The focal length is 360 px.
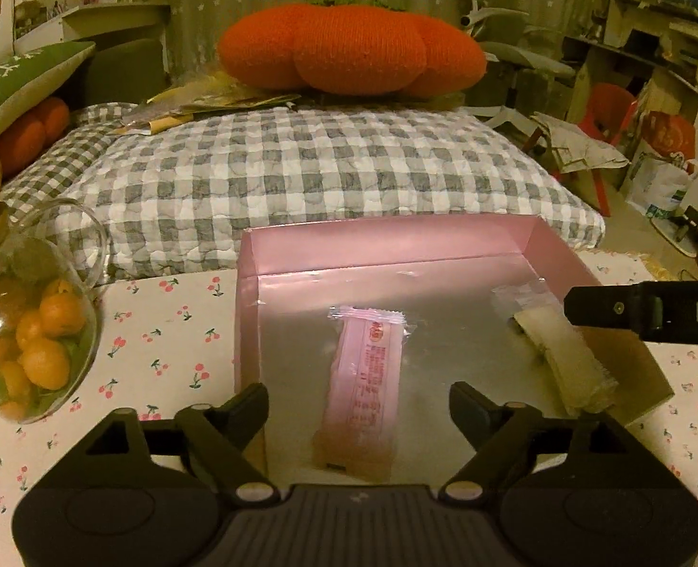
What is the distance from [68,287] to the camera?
0.202m

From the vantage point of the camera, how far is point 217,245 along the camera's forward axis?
0.897 ft

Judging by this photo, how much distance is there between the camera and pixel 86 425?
0.172 metres

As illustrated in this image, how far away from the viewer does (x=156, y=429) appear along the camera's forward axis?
0.265 ft

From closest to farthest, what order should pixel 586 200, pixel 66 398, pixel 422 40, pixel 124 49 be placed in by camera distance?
pixel 66 398
pixel 422 40
pixel 124 49
pixel 586 200

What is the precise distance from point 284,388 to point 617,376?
0.234 metres

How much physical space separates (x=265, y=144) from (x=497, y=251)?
233 mm

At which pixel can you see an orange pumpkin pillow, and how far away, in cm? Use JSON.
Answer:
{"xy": [352, 47], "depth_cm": 30.6}

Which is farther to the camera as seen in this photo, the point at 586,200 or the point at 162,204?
the point at 586,200

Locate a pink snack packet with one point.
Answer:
[361, 387]

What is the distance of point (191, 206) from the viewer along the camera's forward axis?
0.262 metres

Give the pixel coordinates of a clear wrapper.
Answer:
(561, 357)

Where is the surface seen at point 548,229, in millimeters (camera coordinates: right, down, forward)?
(174, -50, 274)

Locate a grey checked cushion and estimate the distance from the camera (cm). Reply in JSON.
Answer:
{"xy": [313, 171], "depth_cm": 28.5}

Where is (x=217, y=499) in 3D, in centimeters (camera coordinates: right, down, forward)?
(-2.5, 3.9, 5.3)

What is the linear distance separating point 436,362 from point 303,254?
0.126 metres

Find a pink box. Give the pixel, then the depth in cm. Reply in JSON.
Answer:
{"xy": [385, 227], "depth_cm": 27.0}

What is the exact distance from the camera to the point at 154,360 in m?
0.215

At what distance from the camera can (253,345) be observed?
207mm

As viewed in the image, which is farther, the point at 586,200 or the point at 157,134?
the point at 586,200

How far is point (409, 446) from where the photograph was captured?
177 mm

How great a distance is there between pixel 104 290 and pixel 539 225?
0.389 meters
